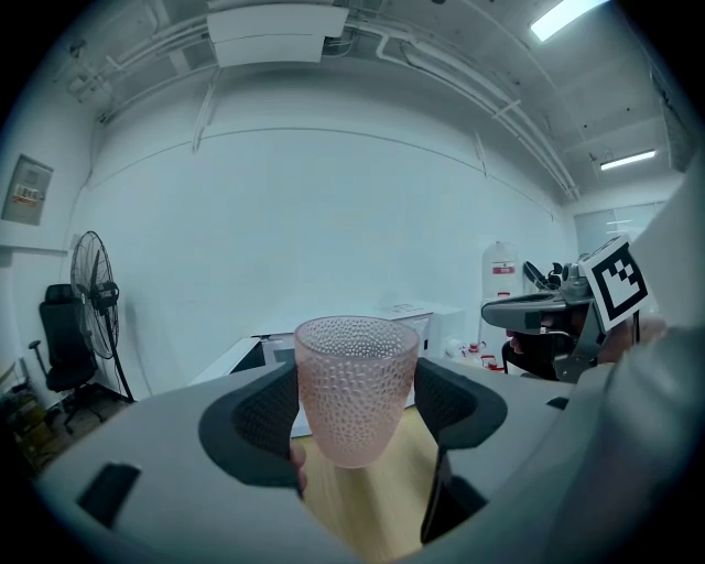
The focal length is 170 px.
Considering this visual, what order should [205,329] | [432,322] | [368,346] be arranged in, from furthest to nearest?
[205,329]
[432,322]
[368,346]

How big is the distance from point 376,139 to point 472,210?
105.5 cm

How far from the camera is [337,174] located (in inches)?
38.22

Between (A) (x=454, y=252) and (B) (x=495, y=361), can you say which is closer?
(B) (x=495, y=361)

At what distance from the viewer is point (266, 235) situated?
34.47 inches

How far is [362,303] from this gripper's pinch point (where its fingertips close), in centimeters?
93.5

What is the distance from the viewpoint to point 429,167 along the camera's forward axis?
45.53 inches

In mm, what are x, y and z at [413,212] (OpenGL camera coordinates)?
(435, 507, -1119)

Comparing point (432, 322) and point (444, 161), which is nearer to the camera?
point (432, 322)

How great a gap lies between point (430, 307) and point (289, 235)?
2.768ft

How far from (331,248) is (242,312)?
2.110 feet

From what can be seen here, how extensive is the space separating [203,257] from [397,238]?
4.026ft

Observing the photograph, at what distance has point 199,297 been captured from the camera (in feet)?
2.547

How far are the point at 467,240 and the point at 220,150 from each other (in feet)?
6.627

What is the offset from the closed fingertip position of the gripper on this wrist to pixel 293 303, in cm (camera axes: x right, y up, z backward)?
(-35.7, -7.4, -81.9)

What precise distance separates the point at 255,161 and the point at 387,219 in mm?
948

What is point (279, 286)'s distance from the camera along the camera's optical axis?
0.906m

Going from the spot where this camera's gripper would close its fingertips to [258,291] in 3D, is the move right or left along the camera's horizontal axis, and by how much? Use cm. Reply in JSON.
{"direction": "left", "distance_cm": 55.3}

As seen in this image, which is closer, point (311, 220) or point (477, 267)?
point (311, 220)

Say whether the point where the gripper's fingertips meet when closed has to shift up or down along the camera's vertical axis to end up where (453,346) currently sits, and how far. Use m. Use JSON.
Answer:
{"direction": "down", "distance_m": 0.085}

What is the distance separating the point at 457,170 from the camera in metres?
1.246

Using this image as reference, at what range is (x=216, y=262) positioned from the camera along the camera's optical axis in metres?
0.801

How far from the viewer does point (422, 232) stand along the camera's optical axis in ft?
3.745

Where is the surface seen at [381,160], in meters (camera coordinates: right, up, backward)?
(0.203, 0.887, -1.047)

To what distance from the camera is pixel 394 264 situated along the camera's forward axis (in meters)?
1.089

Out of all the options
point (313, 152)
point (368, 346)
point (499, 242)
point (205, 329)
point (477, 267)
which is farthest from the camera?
point (477, 267)

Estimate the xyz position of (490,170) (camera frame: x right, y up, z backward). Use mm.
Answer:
(1587, 1295, -1382)
